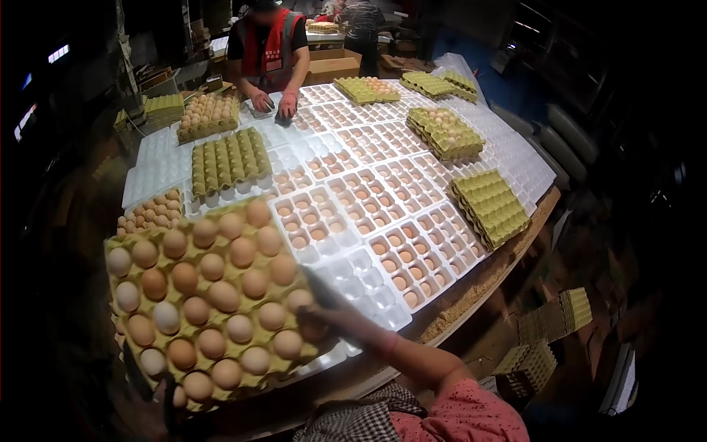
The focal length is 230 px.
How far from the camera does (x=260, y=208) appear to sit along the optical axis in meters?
0.347

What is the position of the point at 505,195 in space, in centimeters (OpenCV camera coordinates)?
(65.0, -8.8, 73.7)

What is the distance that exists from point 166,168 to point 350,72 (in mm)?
1943

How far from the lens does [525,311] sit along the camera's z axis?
4.230 feet

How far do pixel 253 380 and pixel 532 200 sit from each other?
4.278ft

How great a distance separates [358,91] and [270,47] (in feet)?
1.761

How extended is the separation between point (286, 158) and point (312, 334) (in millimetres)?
644

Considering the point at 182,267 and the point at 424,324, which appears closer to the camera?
the point at 182,267

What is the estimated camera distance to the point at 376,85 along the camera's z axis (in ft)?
3.646

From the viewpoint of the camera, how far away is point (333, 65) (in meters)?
1.872

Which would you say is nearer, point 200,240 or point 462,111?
point 200,240

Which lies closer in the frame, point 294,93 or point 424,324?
point 424,324

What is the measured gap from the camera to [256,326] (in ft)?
0.910

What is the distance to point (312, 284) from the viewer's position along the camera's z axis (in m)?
0.320

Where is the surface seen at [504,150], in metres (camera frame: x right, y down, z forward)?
(0.973, -0.405, 1.071)

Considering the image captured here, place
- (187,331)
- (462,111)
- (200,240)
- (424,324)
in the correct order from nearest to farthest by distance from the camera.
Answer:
(187,331) → (200,240) → (424,324) → (462,111)

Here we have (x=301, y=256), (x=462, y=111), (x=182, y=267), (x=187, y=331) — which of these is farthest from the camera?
(x=462, y=111)

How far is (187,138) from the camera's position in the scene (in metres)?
0.791

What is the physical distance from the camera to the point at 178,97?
3.450 ft

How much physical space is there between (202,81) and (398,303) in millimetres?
3568

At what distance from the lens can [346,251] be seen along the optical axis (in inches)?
22.91

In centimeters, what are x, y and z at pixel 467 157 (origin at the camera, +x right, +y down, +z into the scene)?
(58.5, -28.4, 92.6)

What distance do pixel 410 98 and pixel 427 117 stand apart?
421 millimetres
